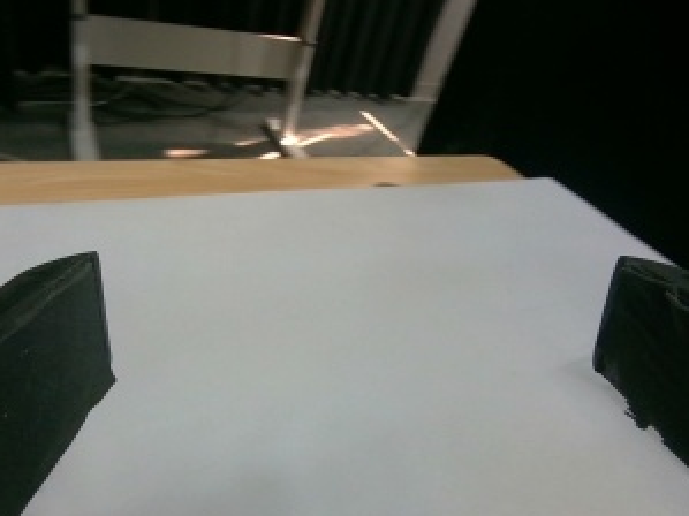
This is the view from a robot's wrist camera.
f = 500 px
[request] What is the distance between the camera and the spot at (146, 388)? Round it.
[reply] approximately 27 centimeters
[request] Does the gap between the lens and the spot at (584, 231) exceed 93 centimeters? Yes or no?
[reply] no
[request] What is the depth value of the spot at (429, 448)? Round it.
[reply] approximately 29 centimeters
